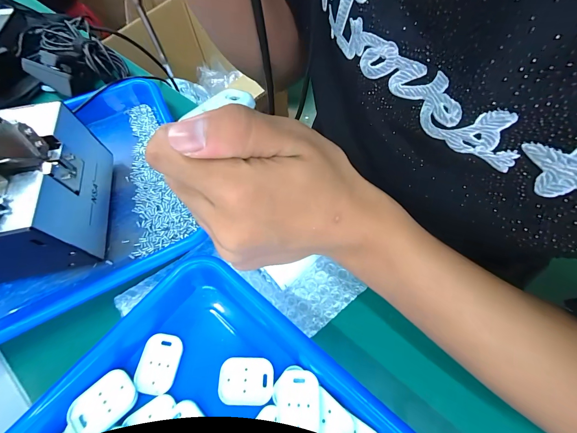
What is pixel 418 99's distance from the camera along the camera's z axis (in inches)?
6.42

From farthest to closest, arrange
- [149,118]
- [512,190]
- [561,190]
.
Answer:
[149,118] → [512,190] → [561,190]

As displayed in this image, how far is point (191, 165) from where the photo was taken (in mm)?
116

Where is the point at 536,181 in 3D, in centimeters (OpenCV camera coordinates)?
(12.4, -1.7, 13.6)

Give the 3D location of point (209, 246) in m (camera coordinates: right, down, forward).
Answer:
(-0.073, 0.027, 0.252)

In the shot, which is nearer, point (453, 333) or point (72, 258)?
point (453, 333)

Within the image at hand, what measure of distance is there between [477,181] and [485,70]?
0.247ft

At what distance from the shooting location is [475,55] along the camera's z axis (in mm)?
115

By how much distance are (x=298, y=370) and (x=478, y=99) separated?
0.653 ft

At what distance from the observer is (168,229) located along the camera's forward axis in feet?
0.845

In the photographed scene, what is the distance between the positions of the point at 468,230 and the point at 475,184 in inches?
1.23

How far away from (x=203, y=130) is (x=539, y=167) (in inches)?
6.16

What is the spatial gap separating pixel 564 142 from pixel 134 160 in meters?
0.341

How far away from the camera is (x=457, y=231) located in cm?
18.7

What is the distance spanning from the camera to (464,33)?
11.5cm

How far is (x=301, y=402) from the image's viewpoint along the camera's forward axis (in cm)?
18.9

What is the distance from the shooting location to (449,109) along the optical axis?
14.3cm

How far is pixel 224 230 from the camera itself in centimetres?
12.5

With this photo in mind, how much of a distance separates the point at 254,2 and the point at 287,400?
0.926 feet

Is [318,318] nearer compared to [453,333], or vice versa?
[453,333]

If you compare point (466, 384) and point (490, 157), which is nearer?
point (490, 157)

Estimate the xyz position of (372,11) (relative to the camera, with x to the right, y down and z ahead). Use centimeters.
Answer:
(4.7, -11.4, 15.2)

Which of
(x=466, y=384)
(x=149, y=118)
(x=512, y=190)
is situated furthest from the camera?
(x=149, y=118)
